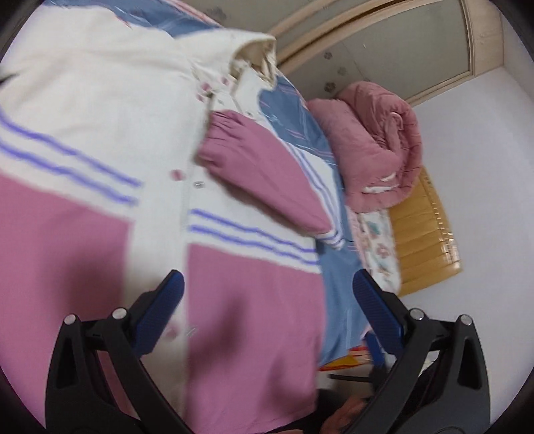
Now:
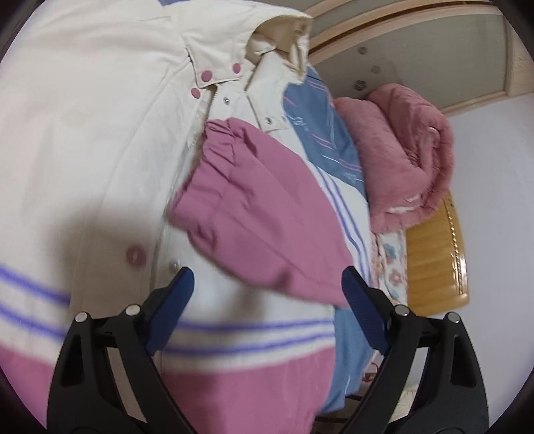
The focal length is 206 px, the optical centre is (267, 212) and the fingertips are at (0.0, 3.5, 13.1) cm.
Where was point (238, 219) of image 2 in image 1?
[238, 161]
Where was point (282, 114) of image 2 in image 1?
[259, 111]
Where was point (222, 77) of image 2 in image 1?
[215, 87]
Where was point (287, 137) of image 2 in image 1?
[263, 126]
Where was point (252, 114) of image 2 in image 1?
[237, 110]
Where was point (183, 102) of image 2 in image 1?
[194, 102]
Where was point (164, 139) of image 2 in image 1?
[187, 122]
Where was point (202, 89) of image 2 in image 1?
[203, 96]
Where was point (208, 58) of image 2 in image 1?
[206, 75]
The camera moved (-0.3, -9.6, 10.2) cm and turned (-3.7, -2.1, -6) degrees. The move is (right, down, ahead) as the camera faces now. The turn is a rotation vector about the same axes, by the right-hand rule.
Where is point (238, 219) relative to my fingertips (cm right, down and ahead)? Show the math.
Match in image 1: (238, 161)
Lens distortion: too large to triangulate
Depth ~ 13.2 cm
Right of the camera = (x - centre x) * depth / focal length = (238 - 267) * 13.2 / 206 = -1.9 cm
Down from the camera = (y - centre y) * depth / focal length = (219 - 212) * 13.2 / 206 = 0.4 cm
From the fingertips = (right, down, depth) - fingertips = (-1.9, 0.4, 13.2) - (0.0, 3.5, 13.1) = (-1.9, -3.1, 0.1) cm
Between the fingers? no
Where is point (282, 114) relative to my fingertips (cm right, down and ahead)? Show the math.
Match in image 1: (259, 111)
Lens distortion: too large to triangulate
Depth ~ 28.6 cm
Right of the camera ~ 2.3 cm
Down from the camera ~ -14.9 cm
From the fingertips = (right, down, depth) - fingertips = (2.3, -14.9, 28.6) - (0.0, 3.5, 13.1) = (2.3, -18.4, 15.5) cm
Between the fingers? no
